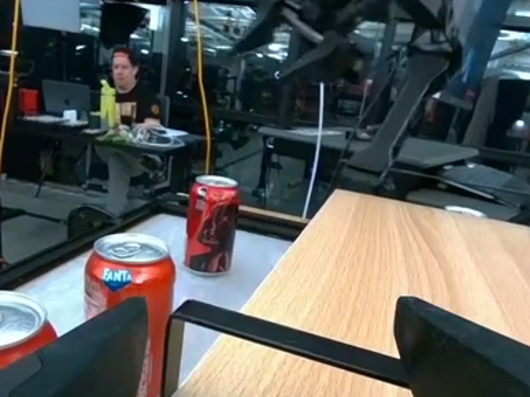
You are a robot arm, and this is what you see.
Operator: Quick check: the dark red can wider than 90 millimeters? Answer yes or no.
Robot: no
Operator: real length of the dark red can (millimetres)? Answer in a sentence.
Robot: At its longest, the dark red can measures roughly 125 millimeters.
Operator: depth from camera for the dark red can
Give it in millimetres. Answer in a sentence.
Robot: Seen from the camera, the dark red can lies at a depth of 558 millimeters.
